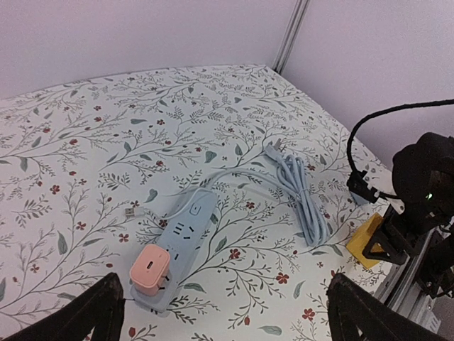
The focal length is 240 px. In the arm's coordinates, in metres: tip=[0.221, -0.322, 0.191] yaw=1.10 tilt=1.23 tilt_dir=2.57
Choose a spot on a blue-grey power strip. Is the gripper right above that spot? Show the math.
Blue-grey power strip: at (181, 234)
Where the gripper would land: (181, 331)
Error right in the picture ~ -0.011 m
Error up in the picture ~ 0.112 m
Picture right, in the arm's axes = (cos(yaw), sin(yaw)) = (cos(1.10), sin(1.10)) = (0.454, 0.891)
Picture up, in the arm's axes = (-sin(yaw), cos(yaw)) = (-0.891, 0.454)
Move = error right * picture right + error up * picture up = -0.011 * (0.454, 0.891) + 0.112 * (-0.891, 0.454) = (-0.105, 0.041) m
Goal = tip + move = (0.221, -0.322) + (-0.105, 0.041) = (0.116, -0.281) m
Length of the move = sqrt((-0.105)**2 + 0.041**2) = 0.113 m
Lined up (within 0.02 m)? 0.113 >= 0.02, so no
